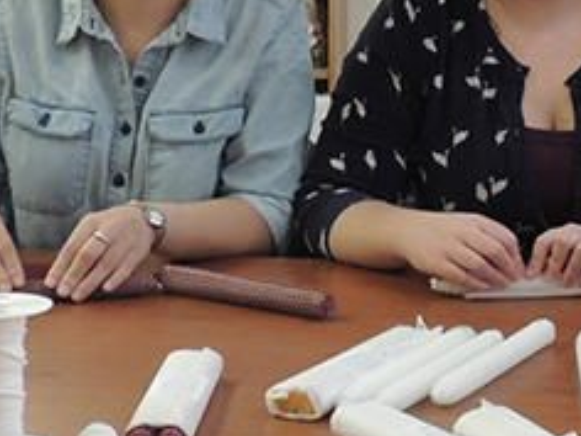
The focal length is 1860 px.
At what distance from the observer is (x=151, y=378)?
1667 millimetres

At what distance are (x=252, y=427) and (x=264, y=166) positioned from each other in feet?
3.01

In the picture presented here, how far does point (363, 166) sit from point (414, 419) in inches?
38.6

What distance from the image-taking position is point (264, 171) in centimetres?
240

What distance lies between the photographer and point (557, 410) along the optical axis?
60.7 inches

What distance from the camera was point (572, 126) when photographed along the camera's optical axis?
93.2 inches

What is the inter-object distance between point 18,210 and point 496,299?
0.76 meters

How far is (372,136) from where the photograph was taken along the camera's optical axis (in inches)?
94.9

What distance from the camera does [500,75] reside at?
94.0 inches

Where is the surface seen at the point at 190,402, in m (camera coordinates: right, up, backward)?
(-0.08, -0.15, -1.50)

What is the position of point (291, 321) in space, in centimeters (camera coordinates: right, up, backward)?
(0, -10, -190)

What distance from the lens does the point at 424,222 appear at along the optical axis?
2.07 m

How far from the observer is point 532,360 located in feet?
5.60

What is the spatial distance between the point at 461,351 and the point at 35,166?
918mm

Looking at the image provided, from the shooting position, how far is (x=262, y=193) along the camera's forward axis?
2383 millimetres

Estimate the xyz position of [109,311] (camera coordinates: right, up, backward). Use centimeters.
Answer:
(-18, -10, -195)
